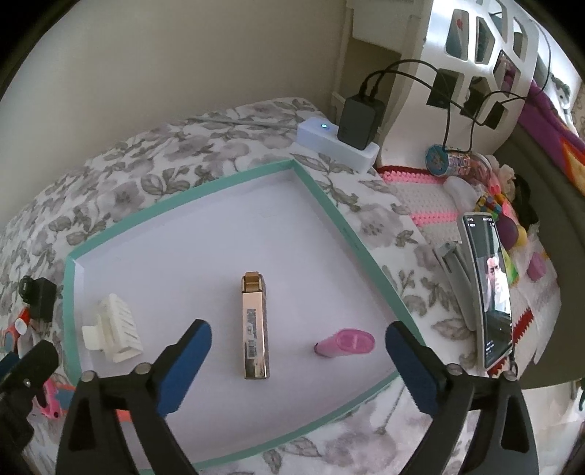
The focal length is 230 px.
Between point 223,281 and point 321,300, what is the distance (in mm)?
87

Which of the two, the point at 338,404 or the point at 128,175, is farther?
the point at 128,175

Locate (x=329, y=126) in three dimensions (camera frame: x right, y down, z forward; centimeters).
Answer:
(4.8, -19.0, 28.4)

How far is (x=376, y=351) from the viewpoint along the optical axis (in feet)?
0.556

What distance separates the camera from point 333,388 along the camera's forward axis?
153 mm

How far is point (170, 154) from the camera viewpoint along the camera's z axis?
28.0 cm

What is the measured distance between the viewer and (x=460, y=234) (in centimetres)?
17.8

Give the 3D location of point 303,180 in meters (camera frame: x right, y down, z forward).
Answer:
(0.008, -0.084, 0.236)

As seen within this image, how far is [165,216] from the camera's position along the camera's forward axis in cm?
20.7

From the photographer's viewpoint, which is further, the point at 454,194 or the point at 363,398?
the point at 454,194

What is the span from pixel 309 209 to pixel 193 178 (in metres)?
0.154

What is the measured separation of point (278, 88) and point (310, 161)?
27.6cm

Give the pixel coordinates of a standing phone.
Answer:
[490,288]

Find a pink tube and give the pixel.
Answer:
(346, 344)

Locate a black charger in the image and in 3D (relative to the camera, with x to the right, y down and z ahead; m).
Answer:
(360, 123), at (0.077, -0.162, 0.229)

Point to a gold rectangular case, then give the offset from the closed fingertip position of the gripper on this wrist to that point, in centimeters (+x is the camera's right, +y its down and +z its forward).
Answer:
(253,329), offset (-3.1, 1.4, 2.3)

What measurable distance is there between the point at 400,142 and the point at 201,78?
1.297 ft

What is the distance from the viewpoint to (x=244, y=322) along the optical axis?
15.5cm

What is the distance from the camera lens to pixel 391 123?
248 mm

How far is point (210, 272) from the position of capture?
193mm

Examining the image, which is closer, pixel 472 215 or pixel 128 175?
pixel 472 215
